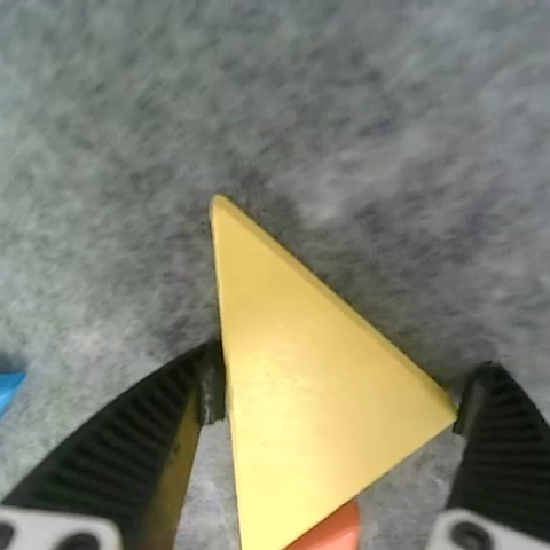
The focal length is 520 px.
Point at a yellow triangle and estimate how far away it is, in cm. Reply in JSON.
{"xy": [330, 406], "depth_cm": 11.1}
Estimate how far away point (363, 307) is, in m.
0.109
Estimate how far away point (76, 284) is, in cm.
11.4
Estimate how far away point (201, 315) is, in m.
0.114
